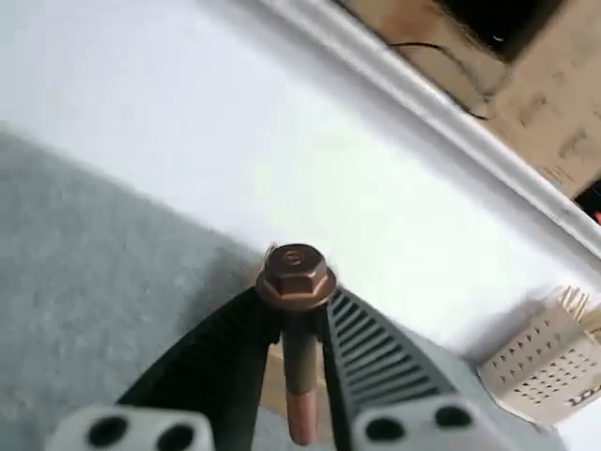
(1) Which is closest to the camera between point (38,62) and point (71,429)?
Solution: Out of point (38,62) and point (71,429), closest to the camera is point (71,429).
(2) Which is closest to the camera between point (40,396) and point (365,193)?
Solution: Out of point (40,396) and point (365,193), closest to the camera is point (40,396).
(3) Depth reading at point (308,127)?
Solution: From the lens, point (308,127) is about 43.8cm away.
